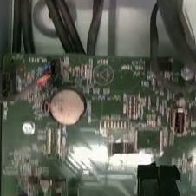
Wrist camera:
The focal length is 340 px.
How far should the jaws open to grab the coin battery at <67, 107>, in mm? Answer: 20 millimeters
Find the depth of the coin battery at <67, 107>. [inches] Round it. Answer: 8 inches
